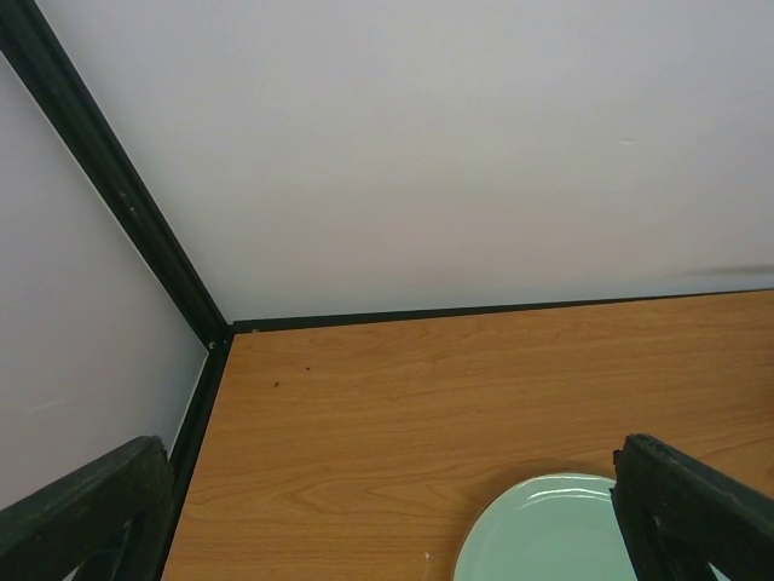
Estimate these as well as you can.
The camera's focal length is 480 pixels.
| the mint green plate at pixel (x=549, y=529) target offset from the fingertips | Right: 127 mm / down: 252 mm / forward: 187 mm |
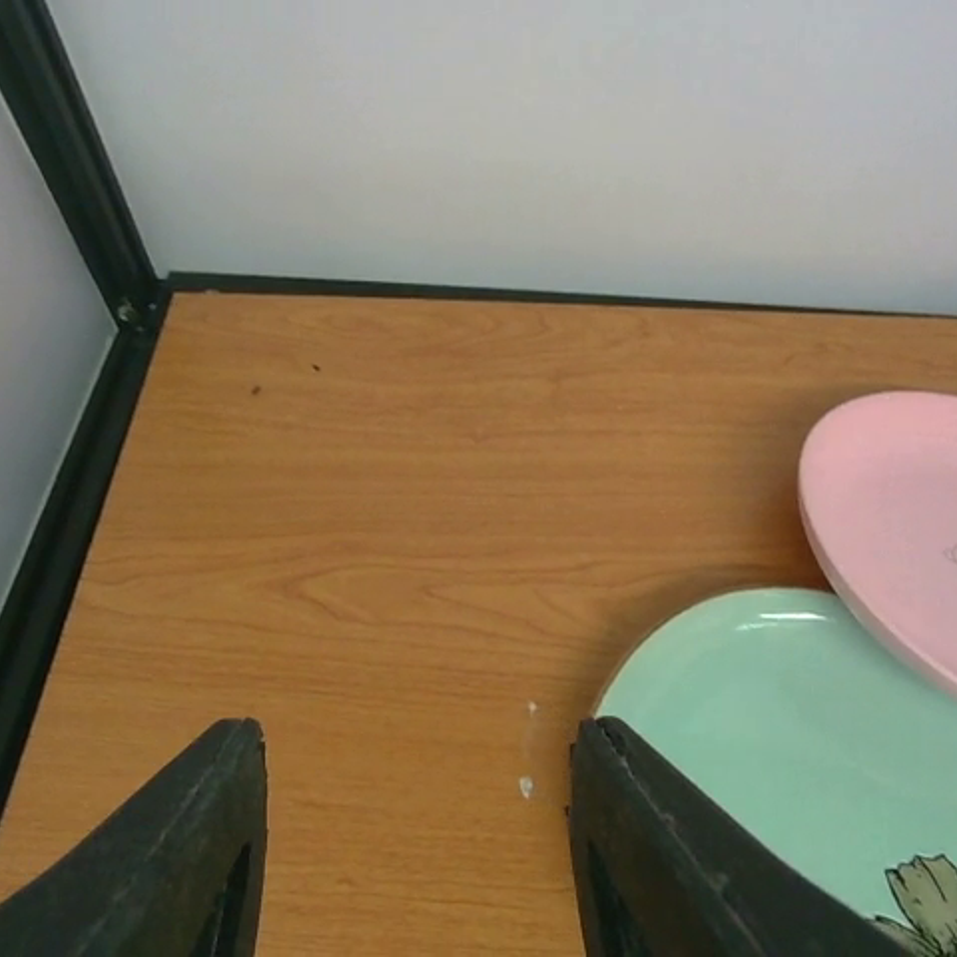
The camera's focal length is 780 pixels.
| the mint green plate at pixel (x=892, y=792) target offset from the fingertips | Right: 197 mm / down: 178 mm / forward: 165 mm |
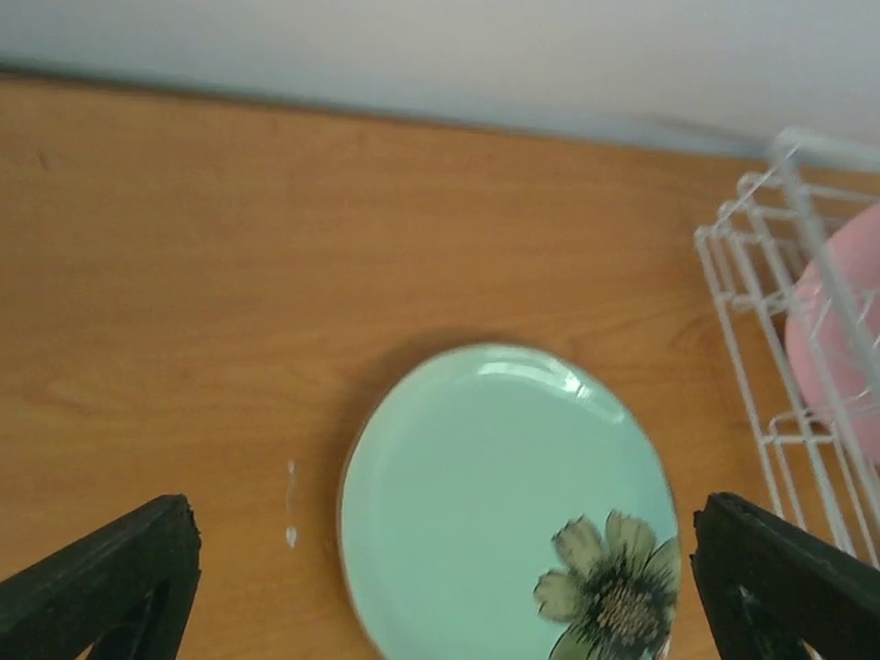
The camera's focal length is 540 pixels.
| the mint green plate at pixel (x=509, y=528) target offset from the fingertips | Right: 38 mm / down: 151 mm / forward: 153 mm |
